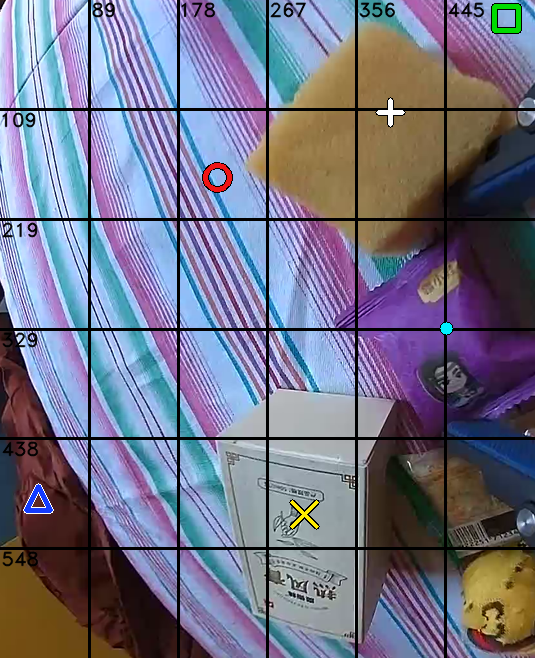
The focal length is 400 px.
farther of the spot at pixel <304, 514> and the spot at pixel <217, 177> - the spot at pixel <217, 177>
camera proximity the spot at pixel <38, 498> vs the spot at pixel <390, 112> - the spot at pixel <390, 112>
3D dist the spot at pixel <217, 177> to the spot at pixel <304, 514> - 13.7 cm
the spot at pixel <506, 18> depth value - 8.9 cm
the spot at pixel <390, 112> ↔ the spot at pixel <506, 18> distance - 7.3 cm
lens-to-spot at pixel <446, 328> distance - 10.1 cm
